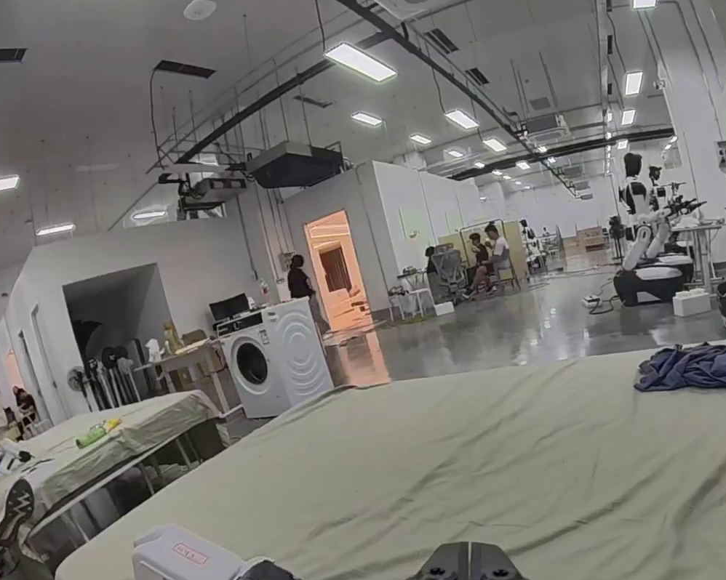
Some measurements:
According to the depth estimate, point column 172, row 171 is 6.63 m from the camera.
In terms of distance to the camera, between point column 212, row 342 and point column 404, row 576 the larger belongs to point column 212, row 342.
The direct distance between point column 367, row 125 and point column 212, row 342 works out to 6.45 m.
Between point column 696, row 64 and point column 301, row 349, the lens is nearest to point column 301, row 349.
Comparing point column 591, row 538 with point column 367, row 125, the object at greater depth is point column 367, row 125.
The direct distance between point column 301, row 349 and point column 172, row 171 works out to 5.01 m.
